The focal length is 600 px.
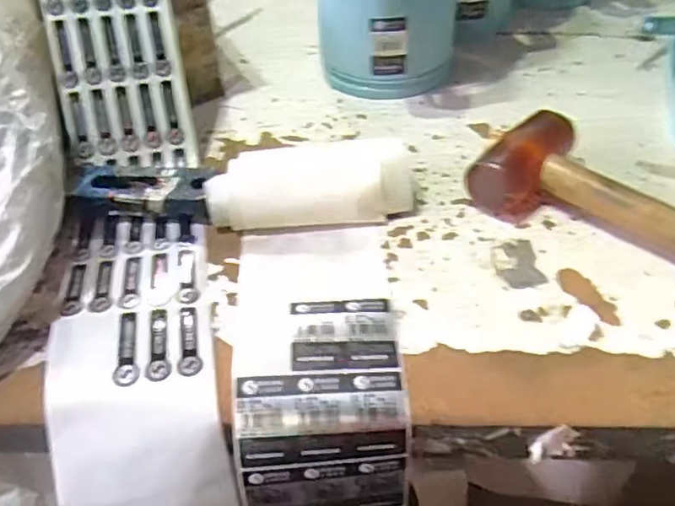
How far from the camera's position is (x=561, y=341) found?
0.377 meters

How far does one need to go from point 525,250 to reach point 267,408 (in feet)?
0.706

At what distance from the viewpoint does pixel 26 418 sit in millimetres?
369

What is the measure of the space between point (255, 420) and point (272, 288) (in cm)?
9.5

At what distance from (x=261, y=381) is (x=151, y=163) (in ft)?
0.811

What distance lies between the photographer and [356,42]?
57.1 centimetres

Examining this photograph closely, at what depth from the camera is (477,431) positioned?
0.356m

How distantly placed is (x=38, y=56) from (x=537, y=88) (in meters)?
0.465

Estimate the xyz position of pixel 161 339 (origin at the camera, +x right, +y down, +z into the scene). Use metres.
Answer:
(-0.112, 0.055, 0.382)

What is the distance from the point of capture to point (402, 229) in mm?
456

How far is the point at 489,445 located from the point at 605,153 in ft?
0.983

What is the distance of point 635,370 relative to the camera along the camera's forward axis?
14.37 inches

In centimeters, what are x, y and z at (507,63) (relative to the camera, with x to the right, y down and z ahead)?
(17.5, -19.5, 62.9)

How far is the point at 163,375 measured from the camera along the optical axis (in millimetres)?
365

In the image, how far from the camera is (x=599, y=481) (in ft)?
3.008

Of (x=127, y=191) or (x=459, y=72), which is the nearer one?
(x=127, y=191)

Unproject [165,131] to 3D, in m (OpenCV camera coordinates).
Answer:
(-0.149, -0.105, 0.517)

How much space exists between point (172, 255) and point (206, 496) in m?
0.172

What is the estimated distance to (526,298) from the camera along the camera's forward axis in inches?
15.85

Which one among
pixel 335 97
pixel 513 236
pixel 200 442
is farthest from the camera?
pixel 335 97

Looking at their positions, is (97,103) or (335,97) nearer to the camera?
(97,103)

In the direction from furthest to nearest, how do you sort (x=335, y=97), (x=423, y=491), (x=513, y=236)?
1. (x=423, y=491)
2. (x=335, y=97)
3. (x=513, y=236)

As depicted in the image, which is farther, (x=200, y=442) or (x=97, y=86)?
(x=97, y=86)
